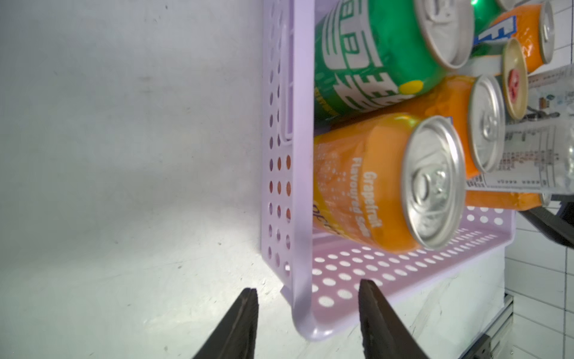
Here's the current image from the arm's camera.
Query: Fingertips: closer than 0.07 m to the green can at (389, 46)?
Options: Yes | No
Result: No
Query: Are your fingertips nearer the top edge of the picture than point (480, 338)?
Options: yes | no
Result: yes
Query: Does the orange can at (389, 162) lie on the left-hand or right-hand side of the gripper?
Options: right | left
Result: right
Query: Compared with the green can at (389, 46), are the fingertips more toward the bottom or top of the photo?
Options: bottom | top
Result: bottom
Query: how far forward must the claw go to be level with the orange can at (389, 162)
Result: 1.6 cm
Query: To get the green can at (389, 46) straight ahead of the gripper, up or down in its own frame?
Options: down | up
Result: up
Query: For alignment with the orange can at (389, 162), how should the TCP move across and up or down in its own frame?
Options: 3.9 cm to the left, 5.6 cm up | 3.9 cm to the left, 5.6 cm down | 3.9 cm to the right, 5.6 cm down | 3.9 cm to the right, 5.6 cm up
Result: 3.9 cm to the right, 5.6 cm up
